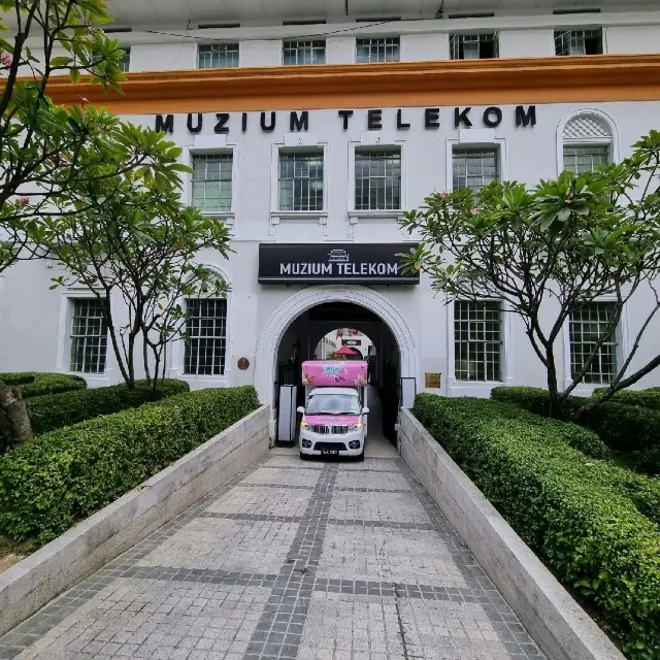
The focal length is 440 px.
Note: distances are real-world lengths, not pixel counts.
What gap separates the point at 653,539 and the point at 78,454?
5051mm

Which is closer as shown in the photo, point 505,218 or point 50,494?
point 50,494

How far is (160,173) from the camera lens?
4.47m

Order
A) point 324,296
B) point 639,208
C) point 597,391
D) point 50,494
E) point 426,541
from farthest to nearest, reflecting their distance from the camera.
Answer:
point 324,296 > point 597,391 > point 639,208 > point 426,541 > point 50,494

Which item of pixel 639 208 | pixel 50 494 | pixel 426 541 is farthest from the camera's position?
pixel 639 208

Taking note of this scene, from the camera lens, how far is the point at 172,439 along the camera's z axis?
6.62 meters

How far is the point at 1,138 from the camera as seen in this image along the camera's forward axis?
4.04 meters

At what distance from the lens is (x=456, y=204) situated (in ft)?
24.8

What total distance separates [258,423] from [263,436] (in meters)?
0.80

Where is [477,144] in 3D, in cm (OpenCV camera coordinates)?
(434, -543, 1277)

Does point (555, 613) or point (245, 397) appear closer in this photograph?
point (555, 613)

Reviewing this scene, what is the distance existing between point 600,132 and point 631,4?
152 inches

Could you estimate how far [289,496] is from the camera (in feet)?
24.1

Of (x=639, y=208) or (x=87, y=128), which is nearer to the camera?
(x=87, y=128)

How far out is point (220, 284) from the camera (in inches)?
426

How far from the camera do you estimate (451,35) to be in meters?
13.3

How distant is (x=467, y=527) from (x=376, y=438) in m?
9.98

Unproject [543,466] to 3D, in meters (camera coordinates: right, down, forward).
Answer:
(2.22, 1.42, 4.52)

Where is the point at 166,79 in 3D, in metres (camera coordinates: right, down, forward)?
(-4.93, -7.54, 13.13)

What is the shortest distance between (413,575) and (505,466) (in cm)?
157

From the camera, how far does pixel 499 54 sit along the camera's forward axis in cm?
1297

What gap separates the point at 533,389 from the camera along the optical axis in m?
10.8

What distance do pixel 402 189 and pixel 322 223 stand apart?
2562mm
